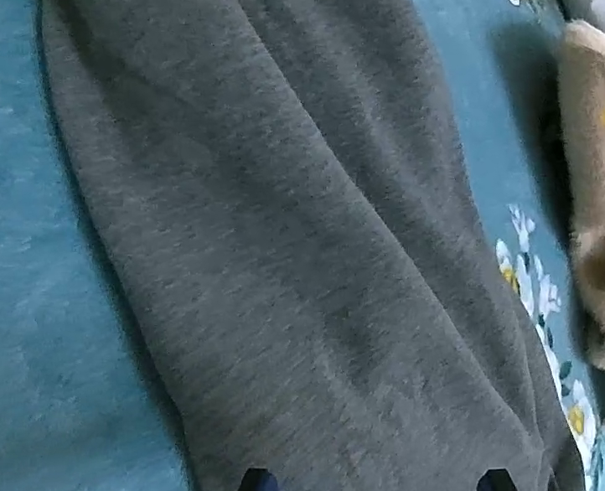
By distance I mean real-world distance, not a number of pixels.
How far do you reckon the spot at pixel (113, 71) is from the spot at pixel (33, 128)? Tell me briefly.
Around 29 mm.
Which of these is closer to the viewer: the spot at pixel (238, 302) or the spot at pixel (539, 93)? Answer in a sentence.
The spot at pixel (238, 302) is in front.
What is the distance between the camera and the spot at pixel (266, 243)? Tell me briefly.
Depth: 164 mm.
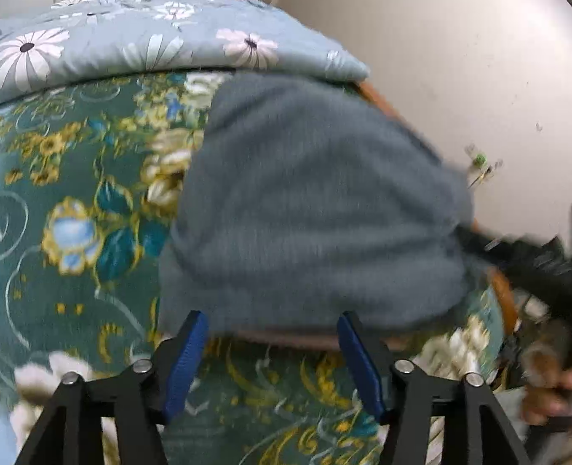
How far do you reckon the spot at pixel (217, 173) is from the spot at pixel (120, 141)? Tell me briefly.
Around 228 mm.
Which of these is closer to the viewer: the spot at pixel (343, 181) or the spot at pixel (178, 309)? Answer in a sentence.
The spot at pixel (178, 309) is in front.
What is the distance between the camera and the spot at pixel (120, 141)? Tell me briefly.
Depth: 258 mm.
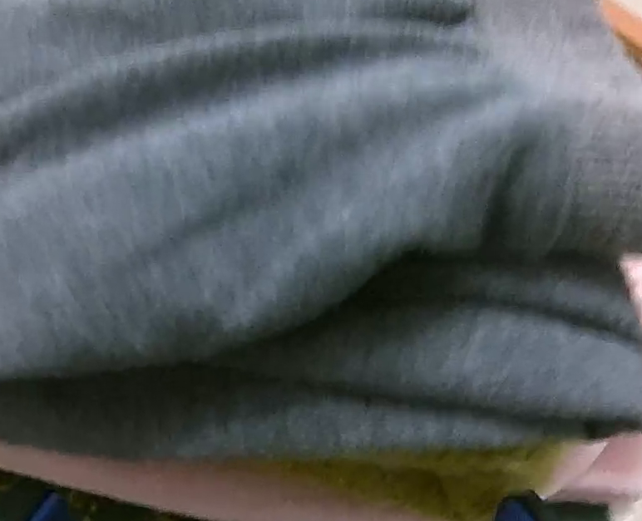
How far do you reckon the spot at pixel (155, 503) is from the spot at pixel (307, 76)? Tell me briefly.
Around 128 mm.
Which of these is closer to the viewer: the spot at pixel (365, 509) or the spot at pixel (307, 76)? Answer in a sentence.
The spot at pixel (307, 76) is in front.
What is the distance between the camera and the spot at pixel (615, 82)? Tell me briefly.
Depth: 93 mm.
